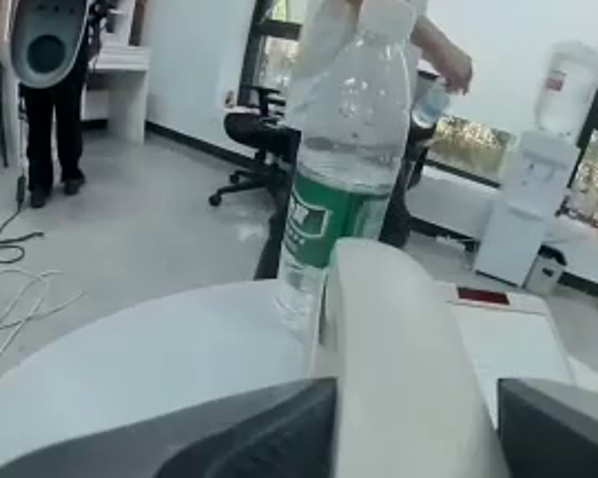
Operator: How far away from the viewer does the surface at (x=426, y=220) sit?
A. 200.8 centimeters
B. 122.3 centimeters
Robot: A. 200.8 centimeters
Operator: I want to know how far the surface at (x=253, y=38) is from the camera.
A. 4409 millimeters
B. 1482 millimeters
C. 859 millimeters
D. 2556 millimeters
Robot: D. 2556 millimeters
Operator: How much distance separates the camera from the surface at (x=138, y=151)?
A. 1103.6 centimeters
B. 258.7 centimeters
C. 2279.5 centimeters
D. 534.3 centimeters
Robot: B. 258.7 centimeters
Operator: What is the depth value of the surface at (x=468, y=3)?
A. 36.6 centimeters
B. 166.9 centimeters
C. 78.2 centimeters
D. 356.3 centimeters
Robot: B. 166.9 centimeters
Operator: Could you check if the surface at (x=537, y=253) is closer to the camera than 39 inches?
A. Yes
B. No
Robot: B. No
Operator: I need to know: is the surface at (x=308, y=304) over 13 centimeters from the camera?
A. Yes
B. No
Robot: A. Yes
